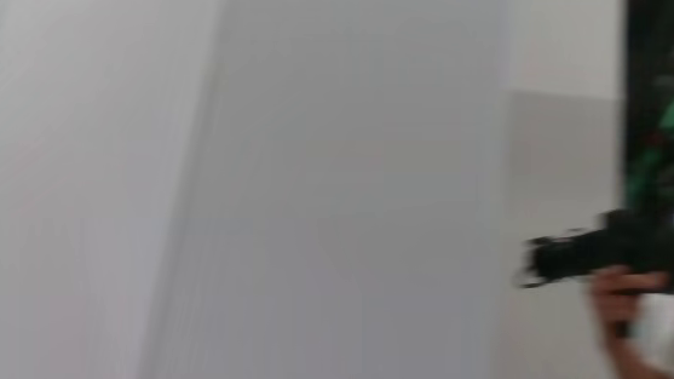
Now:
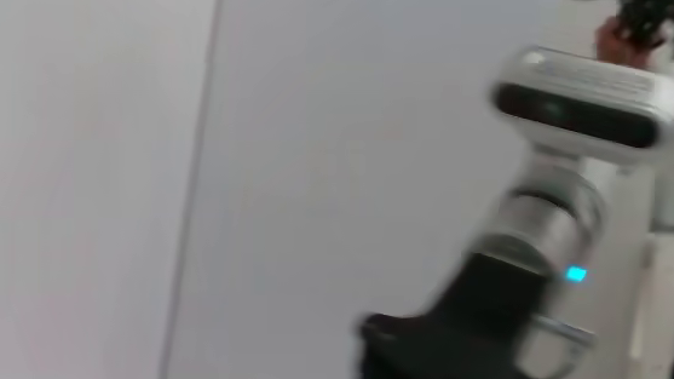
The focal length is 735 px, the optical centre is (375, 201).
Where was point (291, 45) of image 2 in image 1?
[240, 294]
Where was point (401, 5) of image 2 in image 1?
[351, 256]
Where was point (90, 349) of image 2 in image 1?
out of view
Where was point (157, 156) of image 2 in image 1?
out of view
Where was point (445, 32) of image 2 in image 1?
[395, 282]
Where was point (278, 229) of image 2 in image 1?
out of view
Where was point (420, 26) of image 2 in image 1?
[370, 276]
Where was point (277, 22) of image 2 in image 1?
[227, 272]
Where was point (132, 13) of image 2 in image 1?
[78, 269]
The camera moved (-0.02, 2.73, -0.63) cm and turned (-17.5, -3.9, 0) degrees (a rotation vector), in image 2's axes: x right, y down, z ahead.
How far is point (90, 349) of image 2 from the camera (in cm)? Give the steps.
Match in image 1: out of view, so can't triangulate
Depth ≈ 73.8 cm
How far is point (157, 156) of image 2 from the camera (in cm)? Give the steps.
Match in image 1: out of view, so can't triangulate
Depth ≈ 80.8 cm
